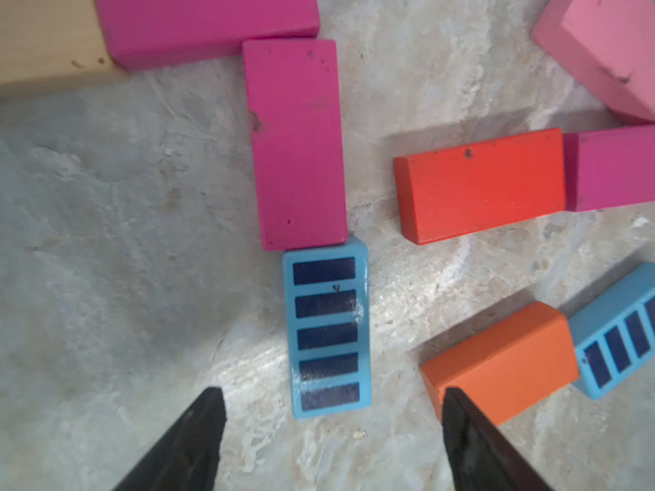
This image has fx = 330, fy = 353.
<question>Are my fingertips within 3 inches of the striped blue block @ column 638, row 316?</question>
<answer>no</answer>
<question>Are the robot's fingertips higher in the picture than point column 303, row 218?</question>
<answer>No.</answer>
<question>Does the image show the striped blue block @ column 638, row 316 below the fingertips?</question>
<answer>No.</answer>
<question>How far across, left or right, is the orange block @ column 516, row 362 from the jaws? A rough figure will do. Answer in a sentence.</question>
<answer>The left/right displacement of the orange block @ column 516, row 362 relative to the tool tip is 3 inches right.</answer>
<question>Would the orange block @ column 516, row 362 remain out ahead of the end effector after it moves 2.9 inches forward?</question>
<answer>no</answer>
